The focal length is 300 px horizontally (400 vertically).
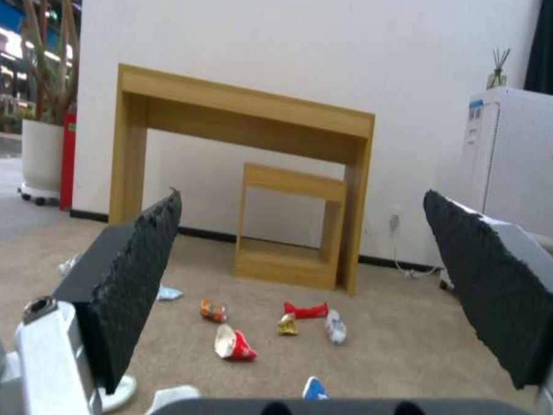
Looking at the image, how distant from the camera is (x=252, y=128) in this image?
1846 mm

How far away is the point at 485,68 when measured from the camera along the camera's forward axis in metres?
2.203

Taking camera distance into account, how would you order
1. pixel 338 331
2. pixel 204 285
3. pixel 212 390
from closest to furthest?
pixel 212 390 < pixel 338 331 < pixel 204 285

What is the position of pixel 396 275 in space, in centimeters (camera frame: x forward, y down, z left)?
(212.9, 36.5, -85.9)

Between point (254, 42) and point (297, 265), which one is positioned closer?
point (297, 265)

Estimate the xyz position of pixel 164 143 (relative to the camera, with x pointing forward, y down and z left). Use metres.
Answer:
(2.113, -0.338, 0.792)

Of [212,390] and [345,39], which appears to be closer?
[212,390]

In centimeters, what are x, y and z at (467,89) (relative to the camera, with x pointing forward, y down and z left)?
(220.8, -66.8, -144.3)

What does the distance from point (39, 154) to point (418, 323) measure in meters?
2.641

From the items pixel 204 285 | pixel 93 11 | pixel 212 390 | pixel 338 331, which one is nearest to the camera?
pixel 212 390

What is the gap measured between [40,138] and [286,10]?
1902 mm

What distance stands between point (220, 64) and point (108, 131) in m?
0.855

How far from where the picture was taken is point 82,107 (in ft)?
6.704

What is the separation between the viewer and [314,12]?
6.811 ft

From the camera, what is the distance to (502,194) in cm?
166.4

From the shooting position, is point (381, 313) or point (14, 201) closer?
point (381, 313)

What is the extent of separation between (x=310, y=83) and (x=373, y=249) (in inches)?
41.05

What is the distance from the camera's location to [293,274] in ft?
5.370

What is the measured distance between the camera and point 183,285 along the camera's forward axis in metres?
1.412

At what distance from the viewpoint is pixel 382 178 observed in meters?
2.229

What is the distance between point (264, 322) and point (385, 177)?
1.427 m

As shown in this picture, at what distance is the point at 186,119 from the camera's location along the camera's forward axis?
1.816m

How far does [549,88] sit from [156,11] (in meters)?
2.920
